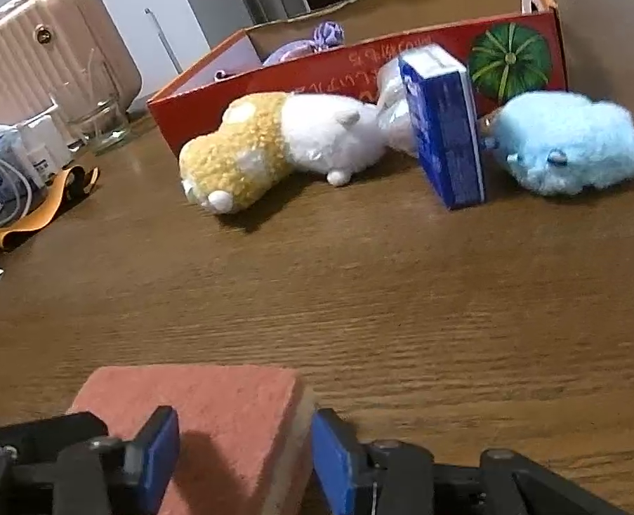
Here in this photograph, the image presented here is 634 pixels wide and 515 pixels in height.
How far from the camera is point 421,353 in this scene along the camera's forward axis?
20.1cm

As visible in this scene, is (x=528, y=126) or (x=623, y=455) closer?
(x=623, y=455)

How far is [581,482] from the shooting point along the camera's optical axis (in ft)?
0.445

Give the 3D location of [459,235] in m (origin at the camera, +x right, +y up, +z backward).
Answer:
(0.071, 0.011, -0.253)

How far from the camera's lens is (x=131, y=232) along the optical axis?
1.266ft

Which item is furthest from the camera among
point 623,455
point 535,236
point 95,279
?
point 95,279

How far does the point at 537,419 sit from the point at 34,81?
74.4 centimetres

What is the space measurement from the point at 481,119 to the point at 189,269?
0.211 meters

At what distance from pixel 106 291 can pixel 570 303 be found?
274 millimetres

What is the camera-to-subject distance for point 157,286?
308mm

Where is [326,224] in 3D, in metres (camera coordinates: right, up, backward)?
(0.005, 0.019, -0.301)

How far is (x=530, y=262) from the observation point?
0.725ft

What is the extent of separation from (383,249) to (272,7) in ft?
13.574

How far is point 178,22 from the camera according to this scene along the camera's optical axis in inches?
105.95

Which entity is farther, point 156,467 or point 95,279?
point 95,279

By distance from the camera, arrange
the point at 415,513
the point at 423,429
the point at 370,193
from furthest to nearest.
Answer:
1. the point at 370,193
2. the point at 423,429
3. the point at 415,513

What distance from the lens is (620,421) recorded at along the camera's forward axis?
147mm

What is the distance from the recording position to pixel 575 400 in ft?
0.526

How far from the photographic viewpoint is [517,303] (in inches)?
8.08

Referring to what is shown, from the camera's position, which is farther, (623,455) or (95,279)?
(95,279)

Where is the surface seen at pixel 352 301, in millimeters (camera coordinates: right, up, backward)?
(17, -20, -240)

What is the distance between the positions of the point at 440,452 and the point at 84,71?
26.77 inches

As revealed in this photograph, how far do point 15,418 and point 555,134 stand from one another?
0.322 meters
